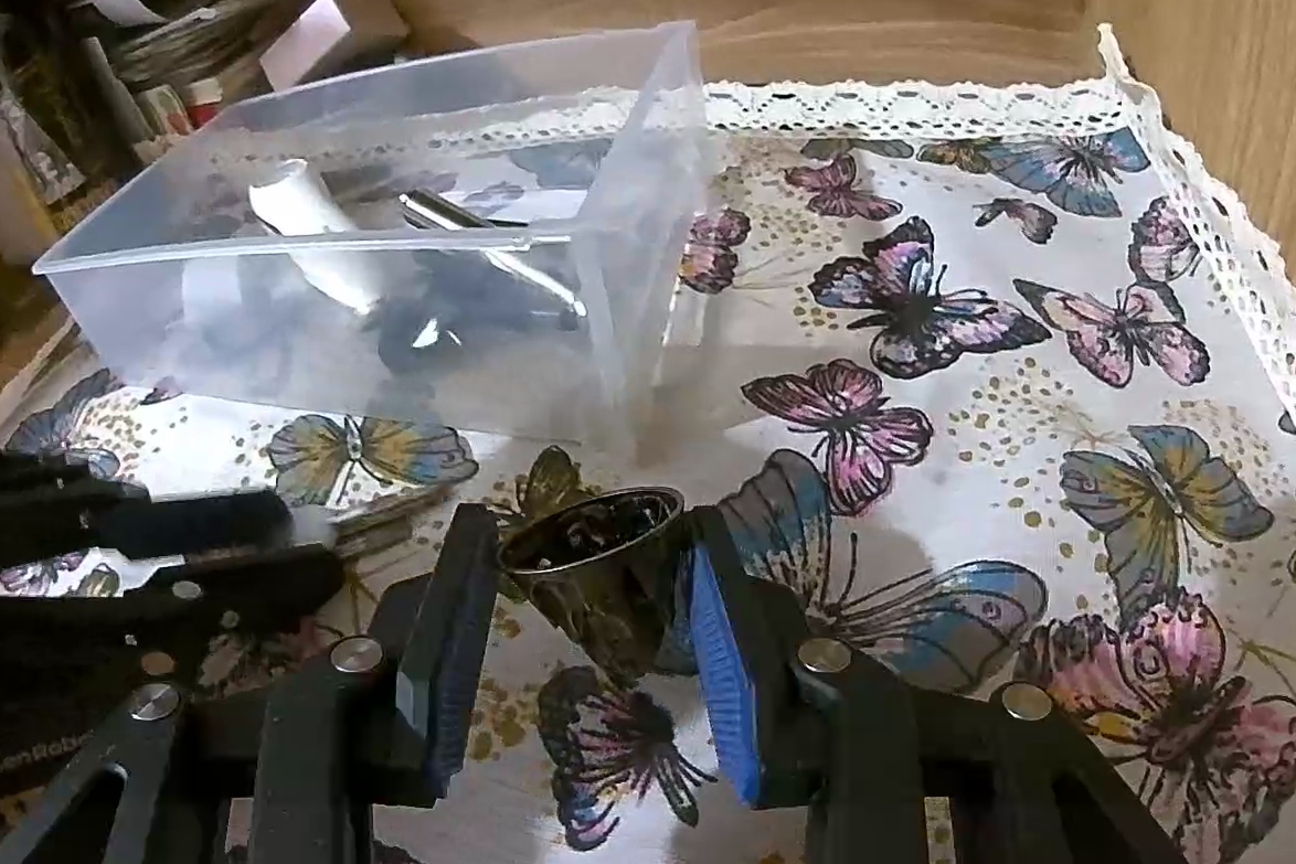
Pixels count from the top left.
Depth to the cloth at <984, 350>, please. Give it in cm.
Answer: Somewhere near 18.8 cm.
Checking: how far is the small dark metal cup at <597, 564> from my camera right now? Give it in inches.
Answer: Around 4.1 in.
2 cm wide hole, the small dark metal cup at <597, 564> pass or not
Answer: No.
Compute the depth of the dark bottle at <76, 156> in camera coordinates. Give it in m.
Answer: I'd say 0.330 m.
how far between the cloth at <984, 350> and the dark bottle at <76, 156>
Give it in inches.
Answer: Around 19.1 in, point to point.
